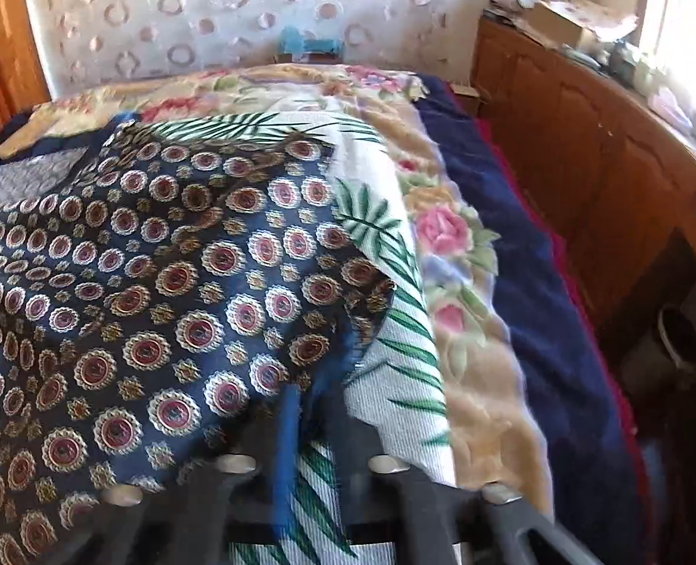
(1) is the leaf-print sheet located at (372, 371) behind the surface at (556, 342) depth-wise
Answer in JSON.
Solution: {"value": false}
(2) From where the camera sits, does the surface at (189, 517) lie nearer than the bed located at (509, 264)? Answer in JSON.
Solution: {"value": true}
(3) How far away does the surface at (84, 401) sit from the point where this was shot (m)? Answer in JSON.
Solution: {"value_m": 0.103}
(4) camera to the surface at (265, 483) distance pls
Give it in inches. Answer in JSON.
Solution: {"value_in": 2.9}
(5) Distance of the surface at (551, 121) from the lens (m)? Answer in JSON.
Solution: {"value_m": 1.158}
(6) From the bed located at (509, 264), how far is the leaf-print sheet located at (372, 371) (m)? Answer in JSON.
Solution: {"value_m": 0.530}
